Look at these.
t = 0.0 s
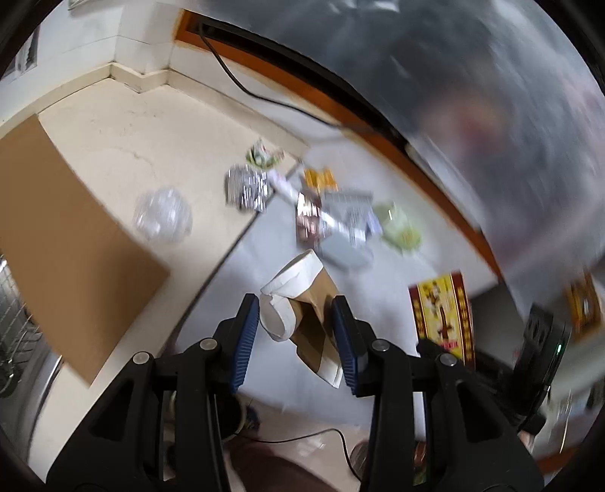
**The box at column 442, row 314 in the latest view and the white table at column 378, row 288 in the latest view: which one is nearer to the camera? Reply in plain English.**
The box, I think.

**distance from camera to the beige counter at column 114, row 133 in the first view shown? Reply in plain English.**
I'd estimate 281 millimeters.

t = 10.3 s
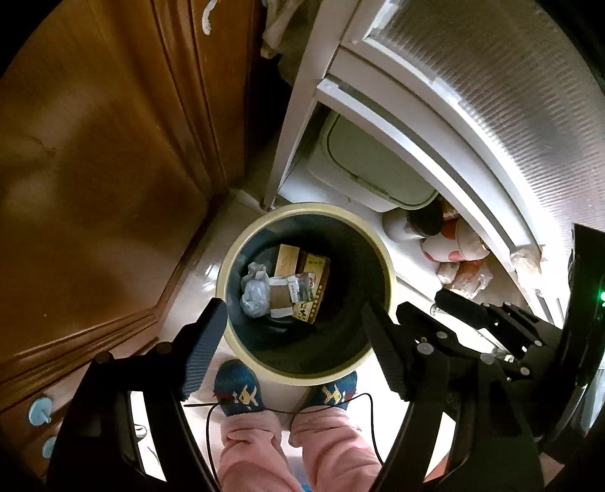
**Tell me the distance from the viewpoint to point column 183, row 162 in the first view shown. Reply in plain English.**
324 millimeters, roughly.

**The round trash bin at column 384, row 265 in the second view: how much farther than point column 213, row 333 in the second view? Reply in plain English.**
Something like 209 millimeters.

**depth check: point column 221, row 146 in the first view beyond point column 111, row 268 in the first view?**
Yes

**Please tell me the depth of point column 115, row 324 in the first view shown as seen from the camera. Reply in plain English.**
It's 169 millimeters away.

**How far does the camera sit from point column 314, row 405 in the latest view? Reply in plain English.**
That's 453 millimeters.

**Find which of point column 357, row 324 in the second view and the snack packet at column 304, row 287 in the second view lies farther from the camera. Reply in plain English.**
The snack packet at column 304, row 287 in the second view is more distant.

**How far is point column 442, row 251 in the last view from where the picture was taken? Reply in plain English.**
405 millimeters or so.

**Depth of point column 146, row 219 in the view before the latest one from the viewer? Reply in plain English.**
Roughly 249 millimeters from the viewpoint.

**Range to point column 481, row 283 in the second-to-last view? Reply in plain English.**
Looks like 495 millimeters.

